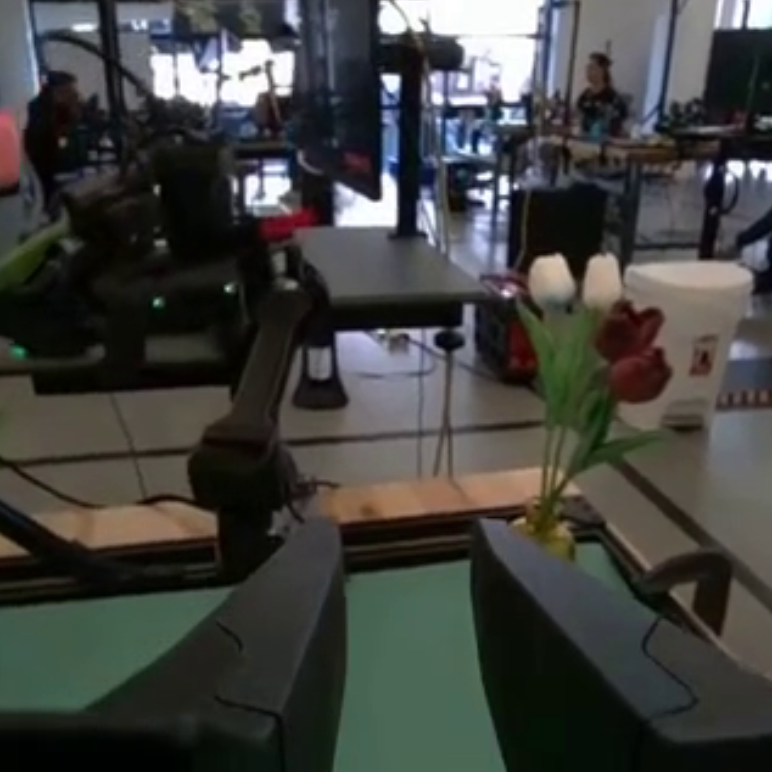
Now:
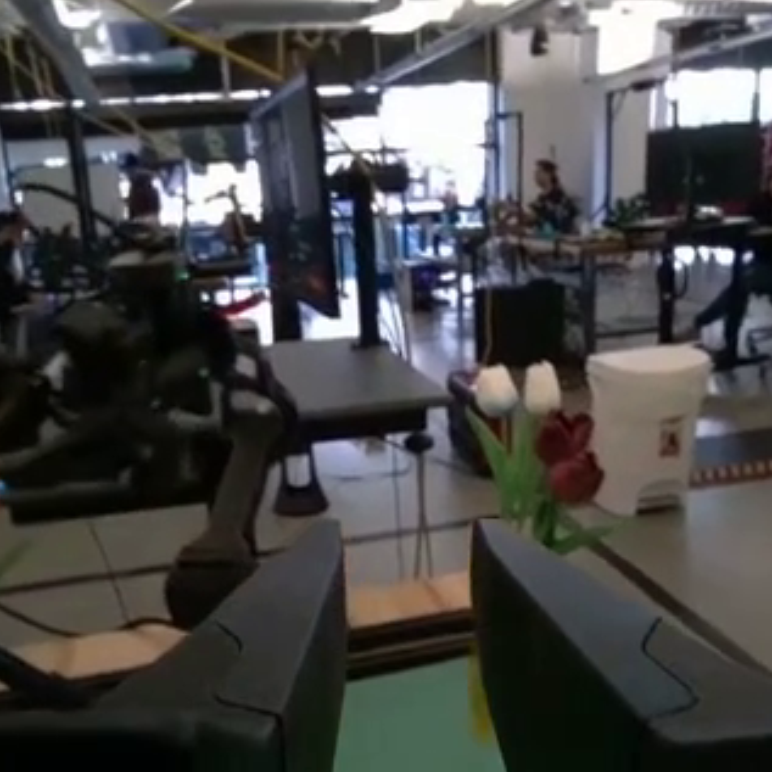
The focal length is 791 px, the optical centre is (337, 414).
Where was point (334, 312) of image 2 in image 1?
[377, 195]
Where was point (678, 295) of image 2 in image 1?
[724, 211]
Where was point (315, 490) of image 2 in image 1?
[335, 385]
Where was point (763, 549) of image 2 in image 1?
out of view
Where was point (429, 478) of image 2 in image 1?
[455, 379]
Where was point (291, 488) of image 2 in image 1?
[311, 381]
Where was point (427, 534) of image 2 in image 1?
[449, 436]
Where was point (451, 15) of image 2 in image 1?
out of view
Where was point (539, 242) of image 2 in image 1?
[585, 144]
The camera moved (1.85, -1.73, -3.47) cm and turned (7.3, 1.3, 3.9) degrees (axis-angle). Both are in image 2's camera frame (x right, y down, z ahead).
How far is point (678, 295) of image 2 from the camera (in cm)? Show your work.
In image 1: (724, 211)
Lens distortion: small
Without the rotation = (724, 211) rotated by (-7.3, -1.3, -3.9) degrees = (682, 293)
Parallax in x = 682 - 678 = 4 px, too small to triangulate
Depth ≈ 497.2 cm
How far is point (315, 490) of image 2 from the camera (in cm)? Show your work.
In image 1: (335, 385)
Lens distortion: small
Without the rotation = (335, 385) rotated by (-7.3, -1.3, -3.9) degrees = (318, 487)
Parallax in x = 318 - 315 = 3 px, too small to triangulate
Depth ≈ 344.8 cm
